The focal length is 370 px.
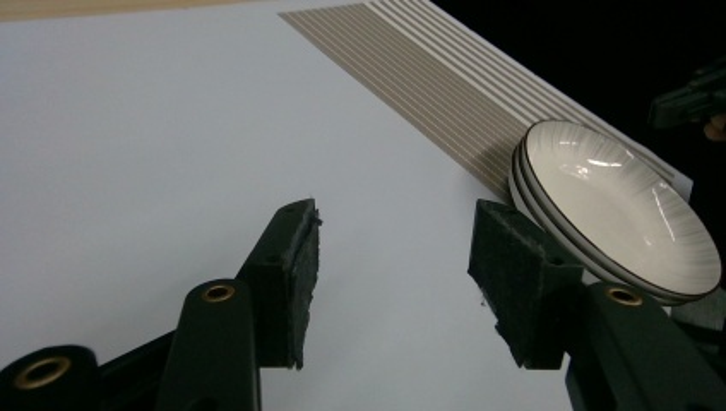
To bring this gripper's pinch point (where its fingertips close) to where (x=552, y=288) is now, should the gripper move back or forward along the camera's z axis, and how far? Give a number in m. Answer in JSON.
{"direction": "back", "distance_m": 0.043}

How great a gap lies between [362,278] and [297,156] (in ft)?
0.354

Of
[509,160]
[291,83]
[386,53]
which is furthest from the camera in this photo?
[386,53]

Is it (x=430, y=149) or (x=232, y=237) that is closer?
(x=232, y=237)

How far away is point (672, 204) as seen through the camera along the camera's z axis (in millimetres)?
341

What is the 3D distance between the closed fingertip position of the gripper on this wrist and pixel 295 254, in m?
0.043

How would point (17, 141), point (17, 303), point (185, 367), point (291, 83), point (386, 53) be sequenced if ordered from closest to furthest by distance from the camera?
1. point (185, 367)
2. point (17, 303)
3. point (17, 141)
4. point (291, 83)
5. point (386, 53)

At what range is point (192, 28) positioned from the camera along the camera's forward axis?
343mm

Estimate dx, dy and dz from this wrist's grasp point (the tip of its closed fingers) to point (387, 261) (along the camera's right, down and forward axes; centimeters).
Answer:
(0.7, 2.9, 13.5)

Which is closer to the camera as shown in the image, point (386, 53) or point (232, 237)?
point (232, 237)

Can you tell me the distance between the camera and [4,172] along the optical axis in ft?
0.663

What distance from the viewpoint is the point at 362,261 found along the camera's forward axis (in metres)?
0.242

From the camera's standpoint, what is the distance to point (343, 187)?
27.8cm

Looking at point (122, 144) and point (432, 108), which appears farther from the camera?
point (432, 108)

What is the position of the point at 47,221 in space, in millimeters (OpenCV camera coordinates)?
(-166, 8, 193)

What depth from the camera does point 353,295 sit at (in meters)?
0.224

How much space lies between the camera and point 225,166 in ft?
0.832

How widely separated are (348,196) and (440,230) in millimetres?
75

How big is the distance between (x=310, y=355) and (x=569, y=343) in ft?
0.491

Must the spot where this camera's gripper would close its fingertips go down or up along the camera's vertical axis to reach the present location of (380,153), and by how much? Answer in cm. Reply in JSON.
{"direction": "up", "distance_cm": 5.2}

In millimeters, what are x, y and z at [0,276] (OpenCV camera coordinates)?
(-168, 33, 171)

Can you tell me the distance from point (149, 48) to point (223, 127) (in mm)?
105

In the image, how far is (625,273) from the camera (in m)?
0.250

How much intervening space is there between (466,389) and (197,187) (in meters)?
0.203

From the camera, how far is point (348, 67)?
388mm

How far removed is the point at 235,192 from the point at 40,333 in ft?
0.391

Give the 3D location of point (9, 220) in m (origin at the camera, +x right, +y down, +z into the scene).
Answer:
(-0.180, 0.007, 0.187)
